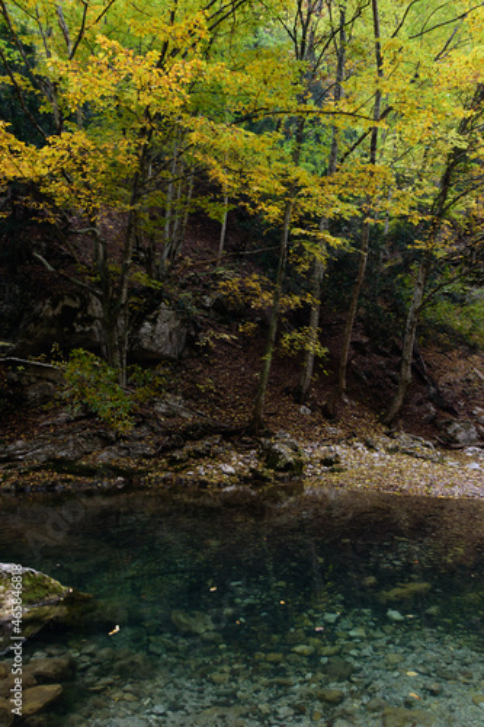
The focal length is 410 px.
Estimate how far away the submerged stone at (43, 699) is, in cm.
302.0
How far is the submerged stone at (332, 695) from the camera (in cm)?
321.7
